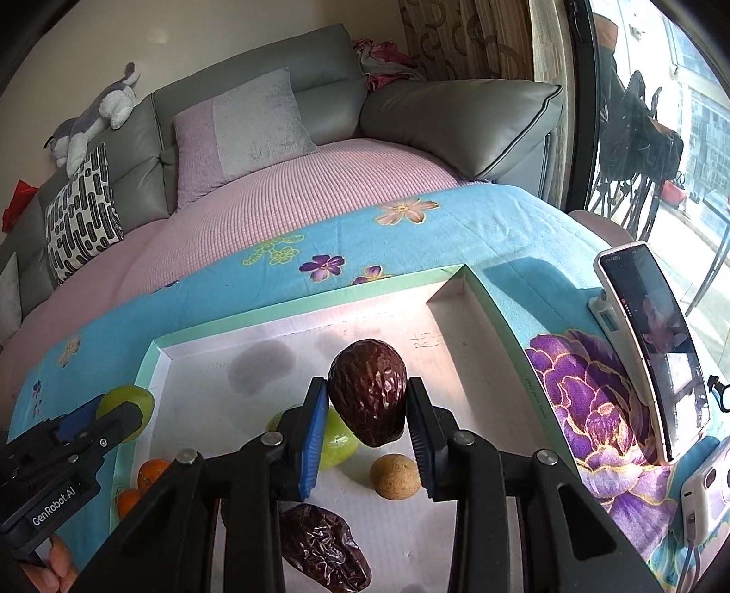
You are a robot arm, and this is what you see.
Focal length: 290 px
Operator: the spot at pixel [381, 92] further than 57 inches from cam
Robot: no
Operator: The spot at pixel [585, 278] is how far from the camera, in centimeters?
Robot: about 21.2 centimeters
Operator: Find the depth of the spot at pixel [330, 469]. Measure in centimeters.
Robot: about 14.2 centimeters
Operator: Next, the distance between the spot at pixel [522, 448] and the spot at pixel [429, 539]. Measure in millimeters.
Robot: about 73 millimeters
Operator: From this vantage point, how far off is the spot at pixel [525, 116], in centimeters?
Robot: about 37.1 centimeters
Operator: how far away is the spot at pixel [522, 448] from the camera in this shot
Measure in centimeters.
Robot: about 12.8 centimeters
